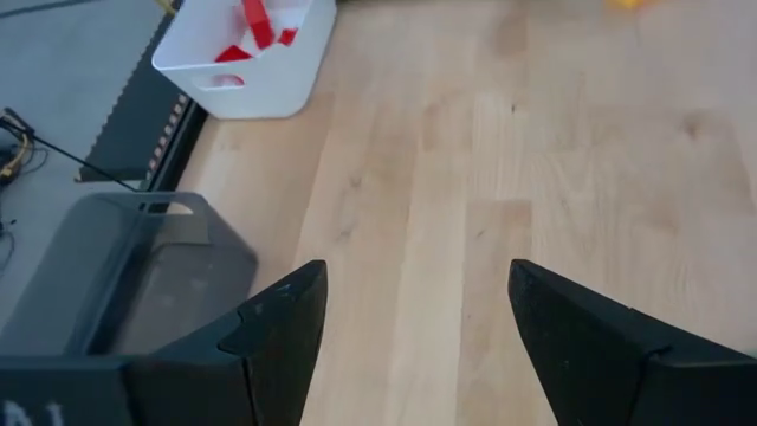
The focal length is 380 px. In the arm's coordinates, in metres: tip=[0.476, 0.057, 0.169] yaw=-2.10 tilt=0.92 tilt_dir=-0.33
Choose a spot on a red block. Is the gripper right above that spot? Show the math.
Red block: pixel (261, 33)
Going straight down, the gripper lands at: (461, 376)
Gap right in the picture: about -0.189 m
Gap up in the picture: about 0.376 m
Picture right, in the arm's axes = (cos(yaw), sin(yaw)) = (cos(-2.10), sin(-2.10)) = (-0.505, -0.863)
Picture up, in the arm's axes = (-sin(yaw), cos(yaw)) = (0.863, -0.505)
Move = gap right * picture right + gap up * picture up = -0.189 * (-0.505, -0.863) + 0.376 * (0.863, -0.505) = (0.420, -0.027) m
Target = tip + move = (0.476, 0.057) + (0.420, -0.027) = (0.896, 0.030) m
Distance to move = sqrt(0.420^2 + (-0.027)^2) = 0.421 m
Lined up (within 0.02 m)? 0.421 >= 0.02, so no
